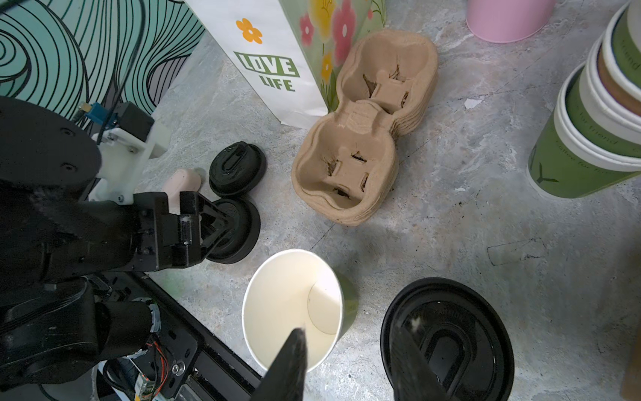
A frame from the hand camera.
How far is the fitted lid seen at x=456, y=350 from where the picture was taken? Report lengths in cm. Round it. Return JSON. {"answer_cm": 16}
Report the depth value at the spot at pixel x=233, y=364. Report lengths in cm. Round it. Return JSON. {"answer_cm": 33}
Checking: how far is the spot at pixel x=637, y=19 from my camera right now? Report lengths in cm. Round it. Return JSON. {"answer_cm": 11}
What is the distance between the camera and the spot at pixel x=438, y=241? Report lengths in cm. Round it. Return JSON. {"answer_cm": 28}
Need depth of the spot at pixel x=433, y=131 from the camera. Report lengths in cm. Round it. Return JSON. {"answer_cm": 32}
Straight-line distance, the fitted lid seen at x=456, y=350 to the spot at pixel x=438, y=241? Report lengths in cm. Round it. Return JSON. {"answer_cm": 14}
